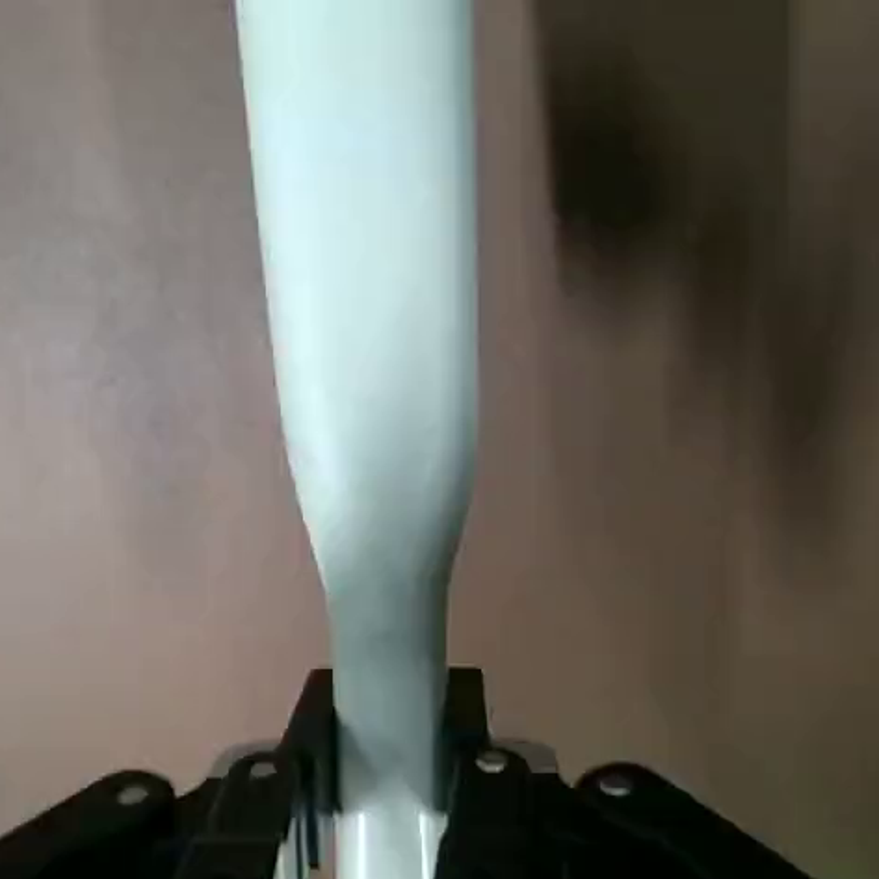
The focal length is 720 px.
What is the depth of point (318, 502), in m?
0.118
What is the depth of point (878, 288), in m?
0.240
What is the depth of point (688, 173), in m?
0.230
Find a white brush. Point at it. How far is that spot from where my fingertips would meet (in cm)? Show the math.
Where the fingertips would meet: pixel (399, 701), depth: about 15.6 cm
White brush: pixel (370, 281), depth: about 10.5 cm
Ahead = object depth - fingertip depth = 10.5 - 15.6 = -5.1 cm
Right of the fingertips: about -0.1 cm
Down from the fingertips: about -7.9 cm
Straight-line distance = sqrt(ahead^2 + right^2 + down^2) = sqrt((-5.1)^2 + (-0.1)^2 + (-7.9)^2) = 9.4 cm
